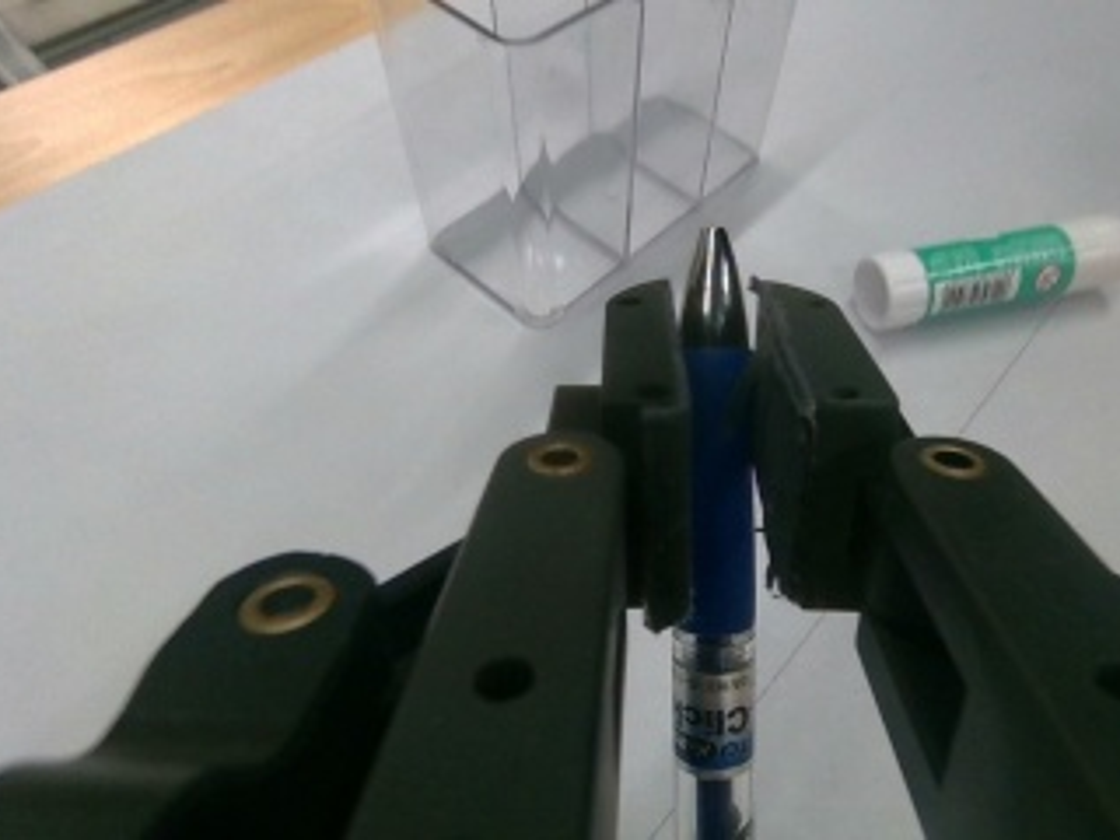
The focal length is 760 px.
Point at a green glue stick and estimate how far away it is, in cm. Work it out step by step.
Location: (936, 281)
Edges: (988, 238), (1000, 307)
Size in the image = sqrt((1000 - 988)^2 + (307 - 238)^2) = 70 px
Real size ≈ 2.3 cm
Depth = focal length * real size / size in the image = 760 * 2.3 / 70 = 25.0 cm
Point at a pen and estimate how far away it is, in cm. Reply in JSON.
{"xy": [708, 638], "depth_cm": 9.1}
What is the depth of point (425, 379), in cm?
23.8
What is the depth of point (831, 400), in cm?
7.9
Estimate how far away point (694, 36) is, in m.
0.217
